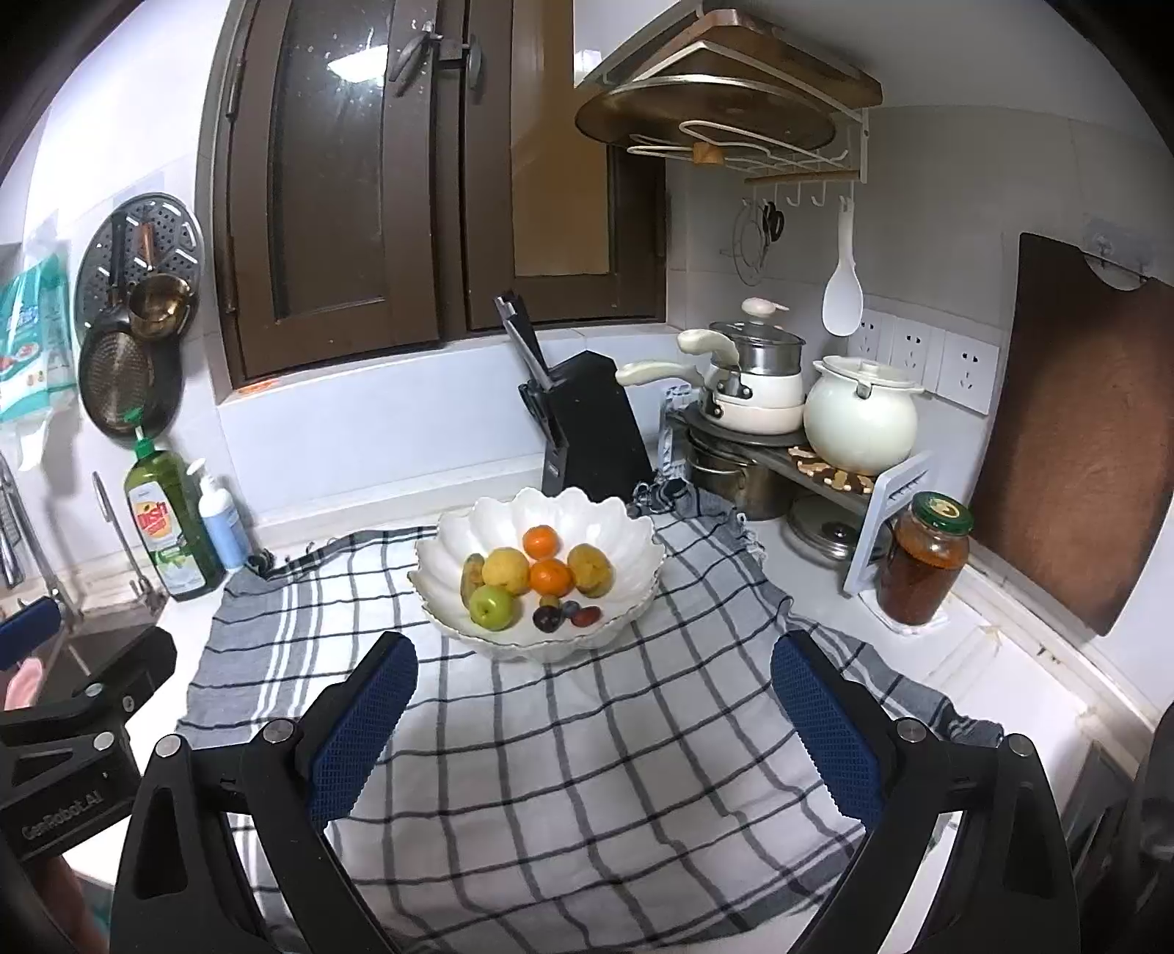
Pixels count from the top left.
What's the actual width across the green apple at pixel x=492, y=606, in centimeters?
5.0 centimeters.
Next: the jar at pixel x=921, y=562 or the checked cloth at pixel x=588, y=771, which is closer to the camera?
The checked cloth.
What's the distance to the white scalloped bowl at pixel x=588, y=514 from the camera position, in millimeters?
594 millimeters.
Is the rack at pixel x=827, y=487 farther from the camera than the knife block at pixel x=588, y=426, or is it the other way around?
The knife block.
